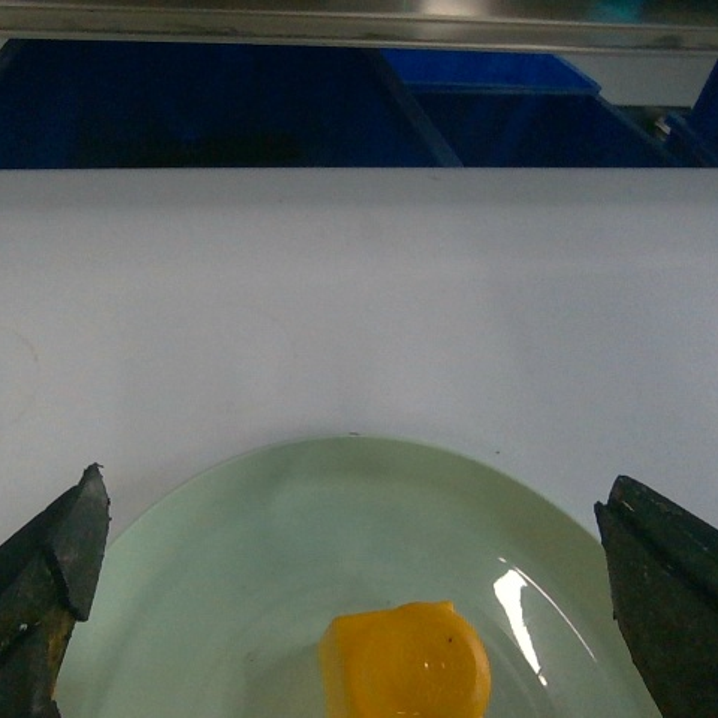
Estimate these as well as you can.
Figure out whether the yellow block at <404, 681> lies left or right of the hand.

Right

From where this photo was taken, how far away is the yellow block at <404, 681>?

Around 12.3 centimeters

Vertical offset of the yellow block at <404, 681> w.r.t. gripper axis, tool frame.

Down by 4.6 centimeters

